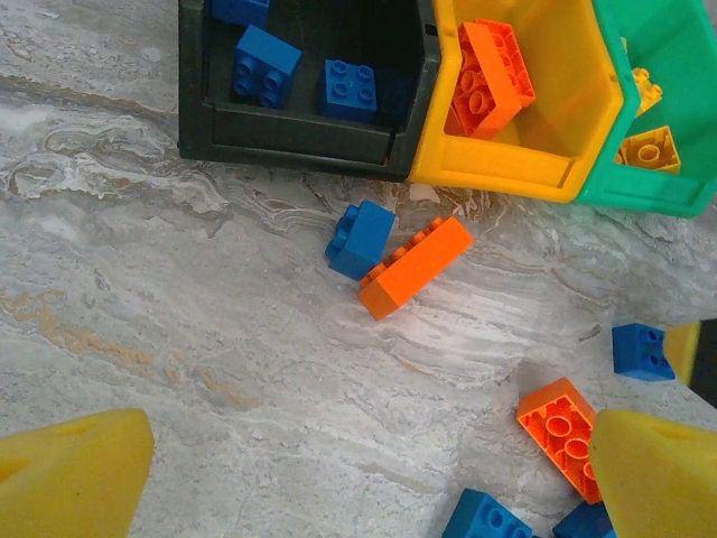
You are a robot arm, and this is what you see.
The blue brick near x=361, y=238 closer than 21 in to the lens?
Yes

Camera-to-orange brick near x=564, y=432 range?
About 9.4 in

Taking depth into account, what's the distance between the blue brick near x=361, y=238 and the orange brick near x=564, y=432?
About 6.1 in

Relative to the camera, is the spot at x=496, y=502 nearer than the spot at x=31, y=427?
No

